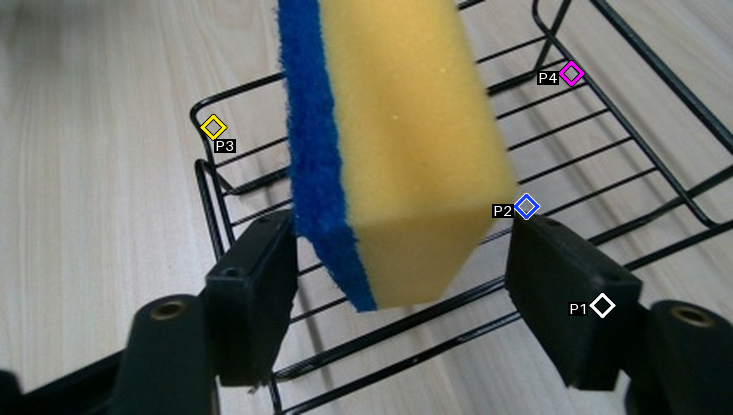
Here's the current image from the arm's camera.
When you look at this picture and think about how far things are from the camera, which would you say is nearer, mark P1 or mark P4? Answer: mark P1
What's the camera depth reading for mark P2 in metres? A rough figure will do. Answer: 0.20 meters
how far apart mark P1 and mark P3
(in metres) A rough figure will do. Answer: 0.24 meters
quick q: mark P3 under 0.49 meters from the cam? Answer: yes
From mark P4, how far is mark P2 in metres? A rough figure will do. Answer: 0.10 meters
